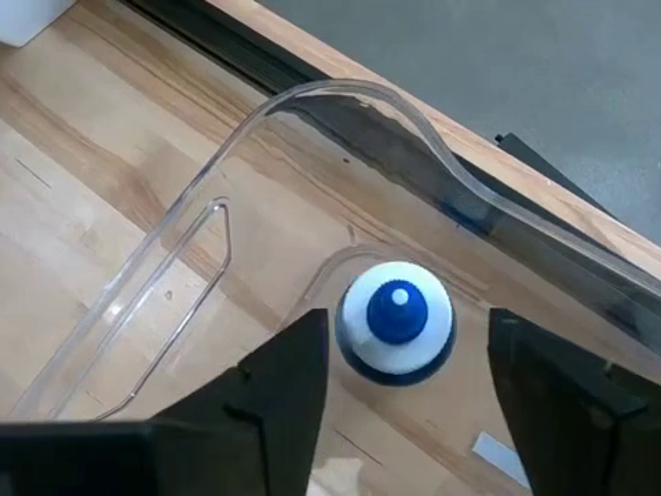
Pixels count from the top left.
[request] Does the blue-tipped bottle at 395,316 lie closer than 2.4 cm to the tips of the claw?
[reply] yes
